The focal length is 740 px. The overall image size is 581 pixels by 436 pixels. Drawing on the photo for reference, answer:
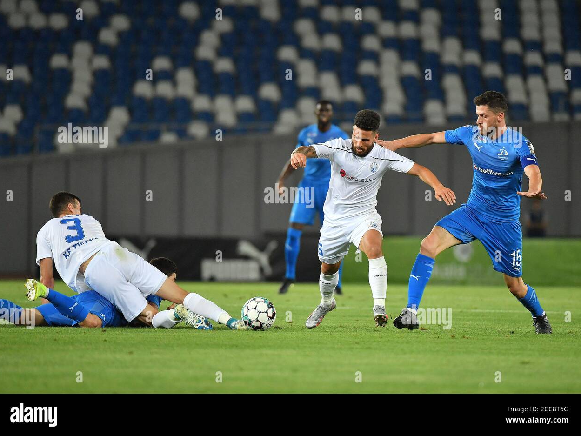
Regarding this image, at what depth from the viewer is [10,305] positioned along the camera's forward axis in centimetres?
718

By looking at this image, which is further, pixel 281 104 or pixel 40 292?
pixel 281 104

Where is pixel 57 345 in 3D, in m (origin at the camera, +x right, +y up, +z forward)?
(-1.88, -1.02, 5.99)

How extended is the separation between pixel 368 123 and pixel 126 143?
13.1m

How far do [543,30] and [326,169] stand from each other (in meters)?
14.8

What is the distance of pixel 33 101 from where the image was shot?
20302 millimetres

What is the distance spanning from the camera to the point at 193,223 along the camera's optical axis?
1942cm

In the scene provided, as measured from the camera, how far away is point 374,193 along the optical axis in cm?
758

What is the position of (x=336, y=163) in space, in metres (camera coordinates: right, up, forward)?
(0.46, 0.54, 7.44)

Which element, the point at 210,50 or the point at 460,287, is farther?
the point at 210,50

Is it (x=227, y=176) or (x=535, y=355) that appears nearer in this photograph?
(x=535, y=355)

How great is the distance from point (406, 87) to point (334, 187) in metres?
14.5

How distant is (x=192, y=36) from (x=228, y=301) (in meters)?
13.8

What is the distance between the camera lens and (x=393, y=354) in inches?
223

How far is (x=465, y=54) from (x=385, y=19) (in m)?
2.93

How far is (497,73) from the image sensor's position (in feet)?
71.6

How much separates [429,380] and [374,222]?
9.39 feet

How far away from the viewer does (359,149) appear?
725 centimetres

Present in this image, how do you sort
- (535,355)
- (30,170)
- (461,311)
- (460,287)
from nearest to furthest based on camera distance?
(535,355) → (461,311) → (460,287) → (30,170)

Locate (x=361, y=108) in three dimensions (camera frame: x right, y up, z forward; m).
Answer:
(1.96, 3.02, 20.49)

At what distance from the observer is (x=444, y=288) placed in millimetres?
14598

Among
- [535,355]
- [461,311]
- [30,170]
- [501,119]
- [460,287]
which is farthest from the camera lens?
[30,170]

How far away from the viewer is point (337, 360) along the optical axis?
5.35m
